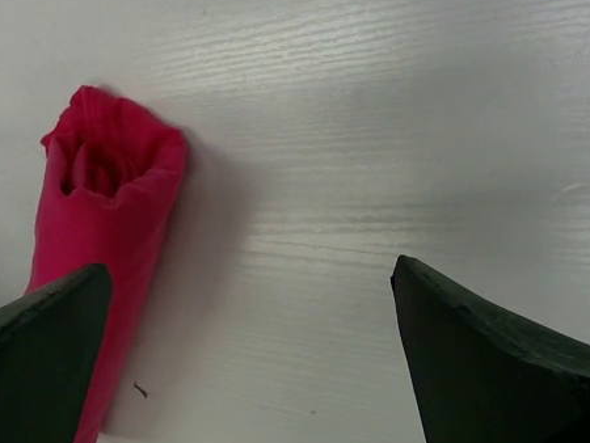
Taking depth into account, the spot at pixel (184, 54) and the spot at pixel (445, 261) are 154 millimeters apart.
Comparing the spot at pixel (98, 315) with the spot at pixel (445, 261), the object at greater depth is the spot at pixel (445, 261).
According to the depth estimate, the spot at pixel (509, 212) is 212 millimeters from the camera.
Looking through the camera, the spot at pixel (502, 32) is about 194 millimeters away.
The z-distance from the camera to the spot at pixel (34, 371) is 100 millimeters.
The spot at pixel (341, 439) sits 274 millimeters from the camera.
